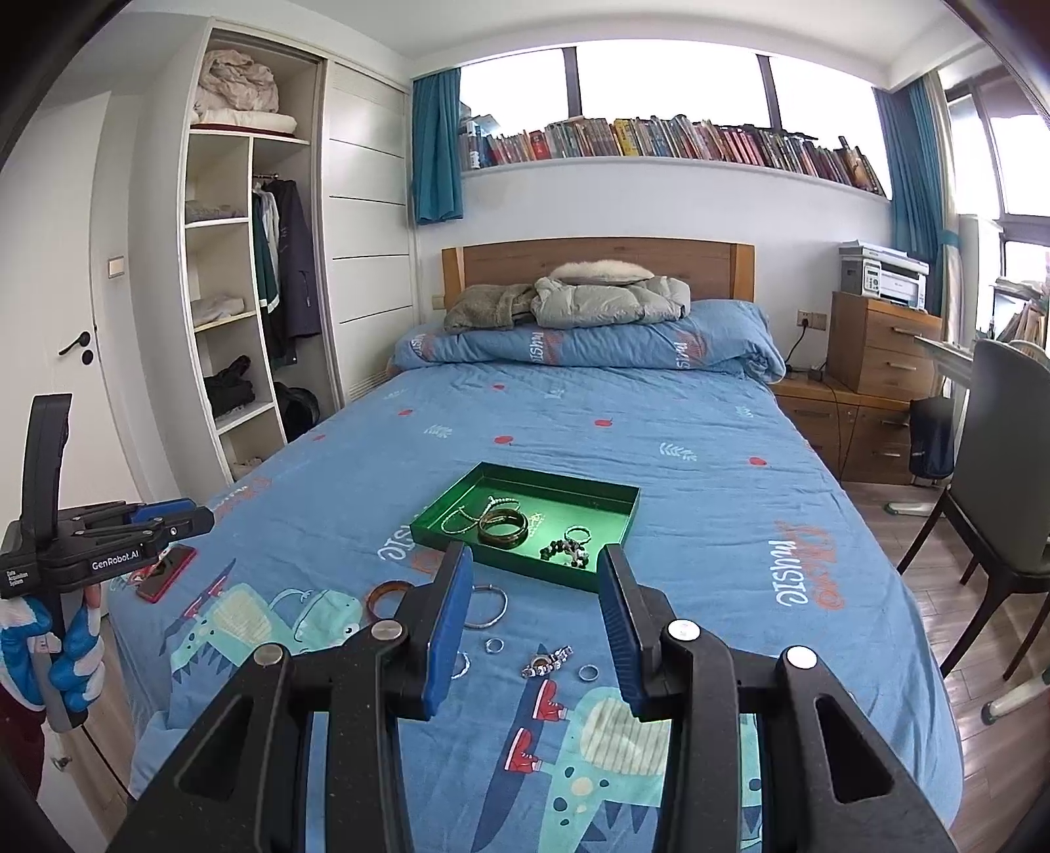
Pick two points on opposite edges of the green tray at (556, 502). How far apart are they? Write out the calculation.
True span: about 30.6 cm
Opposite edges: (436, 500), (623, 541)
Apparent span = sqrt((623 - 436)^2 + (541 - 500)^2) = 191 px
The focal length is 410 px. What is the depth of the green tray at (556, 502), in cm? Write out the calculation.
Distance from the camera = focal length * true span / apparent span = 410 * 30.6 / 191 = 65.7 cm
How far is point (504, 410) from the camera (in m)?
1.108
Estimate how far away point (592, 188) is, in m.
1.678
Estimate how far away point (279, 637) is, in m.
0.415
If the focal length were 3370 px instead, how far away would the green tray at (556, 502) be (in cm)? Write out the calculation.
Distance from the camera = focal length * true span / apparent span = 3370 * 30.6 / 191 = 539.9 cm
